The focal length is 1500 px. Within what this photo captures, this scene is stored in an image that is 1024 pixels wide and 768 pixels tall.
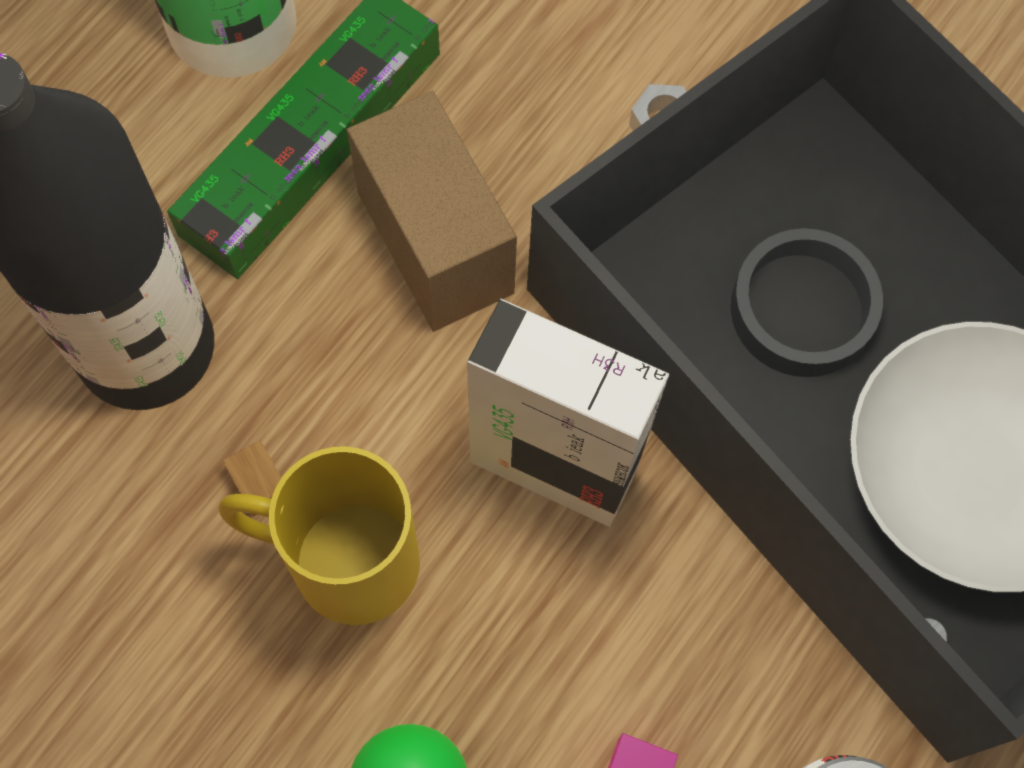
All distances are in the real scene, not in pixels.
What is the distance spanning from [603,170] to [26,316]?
14.85 inches

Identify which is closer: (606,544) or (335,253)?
(606,544)

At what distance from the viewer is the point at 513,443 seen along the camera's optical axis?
0.840 meters

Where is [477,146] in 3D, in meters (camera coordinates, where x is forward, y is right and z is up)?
(0.990, -0.023, 0.157)

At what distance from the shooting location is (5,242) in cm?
70.4

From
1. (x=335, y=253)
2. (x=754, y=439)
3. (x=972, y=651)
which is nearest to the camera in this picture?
(x=754, y=439)

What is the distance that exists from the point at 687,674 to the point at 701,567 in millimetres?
65

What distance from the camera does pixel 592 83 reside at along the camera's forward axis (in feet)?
3.307

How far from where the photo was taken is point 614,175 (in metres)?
0.877

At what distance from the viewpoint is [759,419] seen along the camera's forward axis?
92.6cm

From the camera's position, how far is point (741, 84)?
904mm

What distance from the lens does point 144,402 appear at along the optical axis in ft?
2.993

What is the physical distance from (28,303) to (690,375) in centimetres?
35.3

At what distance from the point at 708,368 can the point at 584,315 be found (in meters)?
0.097

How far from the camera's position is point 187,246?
3.158 feet

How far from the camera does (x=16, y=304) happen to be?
94.7 centimetres

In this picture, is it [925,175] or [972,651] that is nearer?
[972,651]

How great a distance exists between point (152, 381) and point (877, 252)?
1.518 feet

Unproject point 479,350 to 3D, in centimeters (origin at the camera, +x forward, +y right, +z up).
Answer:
(75.2, -1.6, 1.7)

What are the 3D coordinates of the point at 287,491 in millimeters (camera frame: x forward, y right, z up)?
(806, -121, -58)

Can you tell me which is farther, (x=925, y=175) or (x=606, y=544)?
(x=925, y=175)

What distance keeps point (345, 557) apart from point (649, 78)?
1.255 ft

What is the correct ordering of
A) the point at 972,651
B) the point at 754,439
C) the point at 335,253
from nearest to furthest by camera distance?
the point at 754,439
the point at 972,651
the point at 335,253
